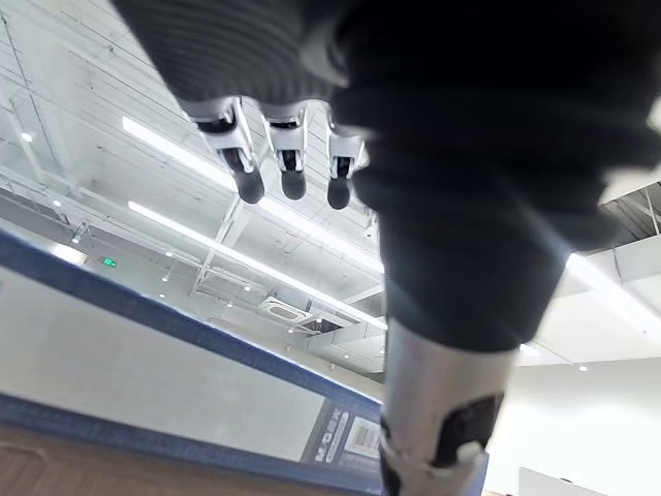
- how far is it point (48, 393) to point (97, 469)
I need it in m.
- about 0.031 metres
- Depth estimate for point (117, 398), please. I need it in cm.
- about 7.5 centimetres
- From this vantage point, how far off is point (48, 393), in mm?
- about 68 millimetres
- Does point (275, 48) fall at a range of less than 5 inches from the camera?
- yes
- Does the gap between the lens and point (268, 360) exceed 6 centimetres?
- yes
